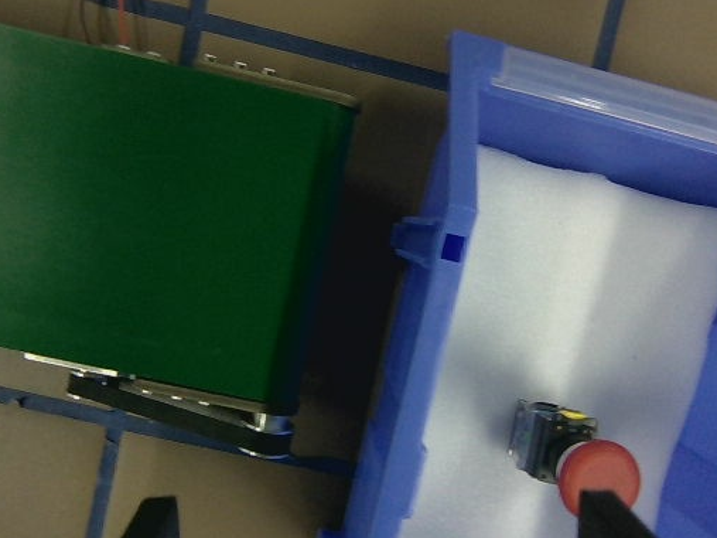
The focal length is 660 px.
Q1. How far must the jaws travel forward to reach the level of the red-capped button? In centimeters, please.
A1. I'd say 13.8 centimeters.

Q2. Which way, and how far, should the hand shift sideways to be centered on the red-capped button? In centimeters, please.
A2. It's 11.3 centimeters to the right.

